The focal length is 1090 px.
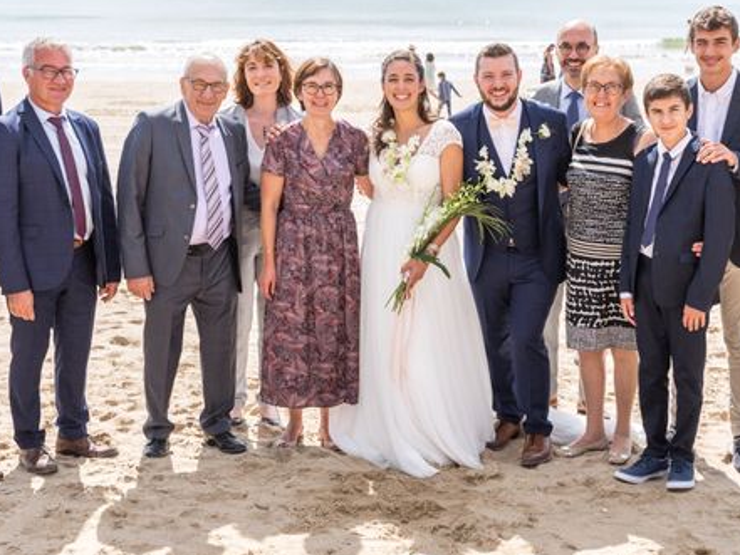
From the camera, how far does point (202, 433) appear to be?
237 inches

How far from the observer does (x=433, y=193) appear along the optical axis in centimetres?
546

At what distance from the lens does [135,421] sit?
242 inches

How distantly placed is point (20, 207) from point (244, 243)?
4.27 feet

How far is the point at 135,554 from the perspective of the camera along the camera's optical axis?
458cm

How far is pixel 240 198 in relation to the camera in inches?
221

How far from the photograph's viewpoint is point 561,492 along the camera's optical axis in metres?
5.20

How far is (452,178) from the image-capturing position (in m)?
5.42

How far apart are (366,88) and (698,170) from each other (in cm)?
2223

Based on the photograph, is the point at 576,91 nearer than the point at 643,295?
No

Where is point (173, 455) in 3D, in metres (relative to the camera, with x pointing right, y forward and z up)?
(-1.02, 5.70, -0.93)

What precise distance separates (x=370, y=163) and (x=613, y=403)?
7.11 feet

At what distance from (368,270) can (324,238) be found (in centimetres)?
30

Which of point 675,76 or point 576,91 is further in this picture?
point 576,91

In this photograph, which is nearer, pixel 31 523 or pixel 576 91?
pixel 31 523

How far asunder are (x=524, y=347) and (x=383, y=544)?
1.32 m

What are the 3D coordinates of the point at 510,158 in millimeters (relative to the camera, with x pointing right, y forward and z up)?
(707, 5422, 597)

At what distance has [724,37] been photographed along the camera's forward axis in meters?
5.08

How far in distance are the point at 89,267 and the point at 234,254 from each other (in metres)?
0.73

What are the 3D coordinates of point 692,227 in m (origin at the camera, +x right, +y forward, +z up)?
(1.47, 4.92, 0.23)

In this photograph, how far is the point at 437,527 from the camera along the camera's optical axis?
4802mm
